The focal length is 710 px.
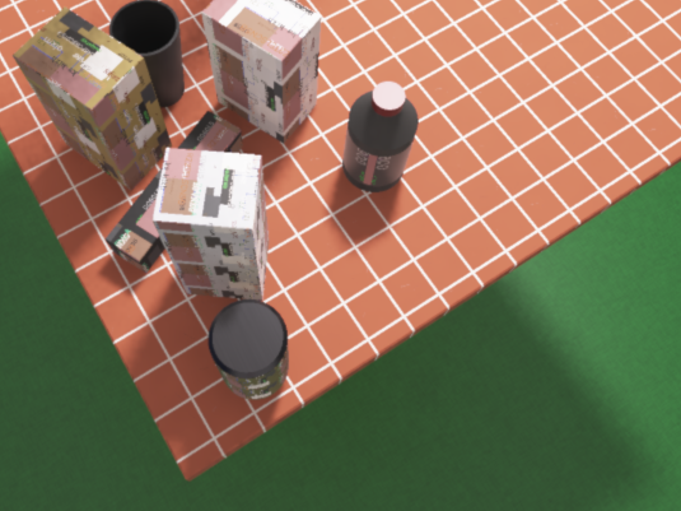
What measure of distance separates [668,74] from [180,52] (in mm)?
565

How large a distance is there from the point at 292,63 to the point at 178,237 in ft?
0.69

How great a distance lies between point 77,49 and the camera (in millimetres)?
615

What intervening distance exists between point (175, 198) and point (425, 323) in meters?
0.30

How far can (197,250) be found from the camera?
591mm

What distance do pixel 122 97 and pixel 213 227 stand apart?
17.9 cm

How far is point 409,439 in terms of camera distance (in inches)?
59.63

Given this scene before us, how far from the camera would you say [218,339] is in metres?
0.58

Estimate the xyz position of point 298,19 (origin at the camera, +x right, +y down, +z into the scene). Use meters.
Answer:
(-0.039, -0.220, 0.650)

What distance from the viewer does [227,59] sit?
2.280 feet

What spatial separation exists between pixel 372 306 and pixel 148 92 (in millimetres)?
305

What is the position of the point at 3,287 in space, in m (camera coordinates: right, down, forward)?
(-0.757, 0.072, 1.566)

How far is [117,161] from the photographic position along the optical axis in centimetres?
68.7

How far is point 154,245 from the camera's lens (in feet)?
2.30

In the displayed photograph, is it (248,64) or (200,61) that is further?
(200,61)

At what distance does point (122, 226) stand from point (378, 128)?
0.27m

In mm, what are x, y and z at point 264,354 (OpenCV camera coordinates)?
(-62, 80, 579)

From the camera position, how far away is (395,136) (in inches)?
26.46

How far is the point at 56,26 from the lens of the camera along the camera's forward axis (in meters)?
0.62
